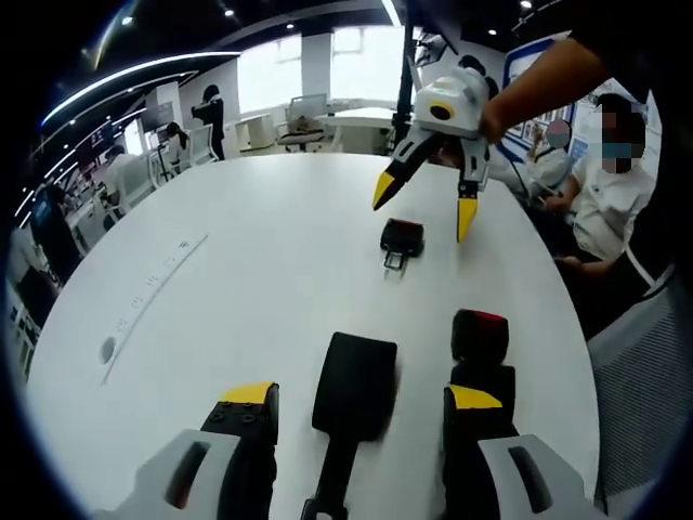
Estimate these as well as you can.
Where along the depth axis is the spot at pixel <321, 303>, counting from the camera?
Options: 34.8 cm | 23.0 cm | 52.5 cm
23.0 cm
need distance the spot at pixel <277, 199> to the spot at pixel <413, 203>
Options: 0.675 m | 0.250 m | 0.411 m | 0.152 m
0.250 m
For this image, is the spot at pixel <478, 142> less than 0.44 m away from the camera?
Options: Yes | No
Yes
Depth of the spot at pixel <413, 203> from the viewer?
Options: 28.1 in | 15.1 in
15.1 in
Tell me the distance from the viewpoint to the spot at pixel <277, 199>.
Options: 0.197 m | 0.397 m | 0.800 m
0.397 m
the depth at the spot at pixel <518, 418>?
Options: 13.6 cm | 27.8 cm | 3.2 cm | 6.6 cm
13.6 cm
